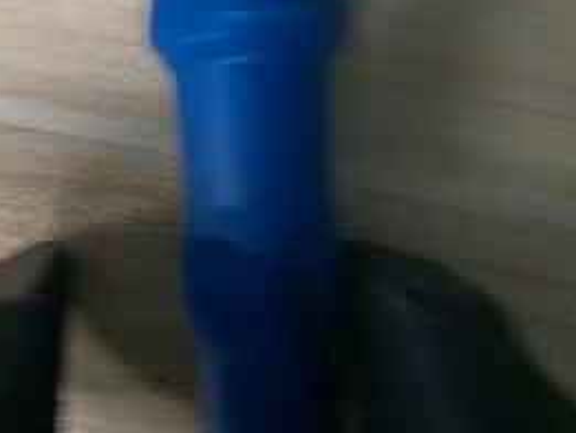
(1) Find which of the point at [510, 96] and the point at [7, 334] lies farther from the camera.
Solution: point at [510, 96]
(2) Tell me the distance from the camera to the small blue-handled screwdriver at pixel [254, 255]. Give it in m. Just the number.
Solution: 0.093
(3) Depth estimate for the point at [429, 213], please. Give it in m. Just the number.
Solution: 0.106
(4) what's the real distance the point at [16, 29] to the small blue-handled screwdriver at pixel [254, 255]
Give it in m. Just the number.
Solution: 0.042
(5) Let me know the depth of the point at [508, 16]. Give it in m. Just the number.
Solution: 0.111
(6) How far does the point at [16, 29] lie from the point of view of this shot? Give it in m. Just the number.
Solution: 0.103
